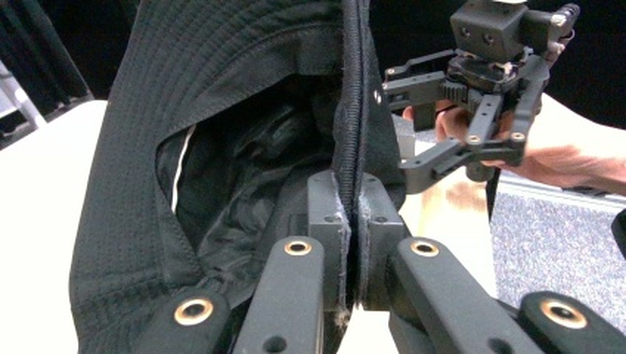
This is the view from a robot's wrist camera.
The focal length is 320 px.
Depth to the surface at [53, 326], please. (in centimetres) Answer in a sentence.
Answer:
The distance from the camera to the surface at [53, 326] is 24.2 centimetres.
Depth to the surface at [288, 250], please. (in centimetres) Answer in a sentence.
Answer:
The distance from the camera to the surface at [288, 250] is 7.1 centimetres.
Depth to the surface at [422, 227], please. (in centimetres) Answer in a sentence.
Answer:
The distance from the camera to the surface at [422, 227] is 29.5 centimetres.
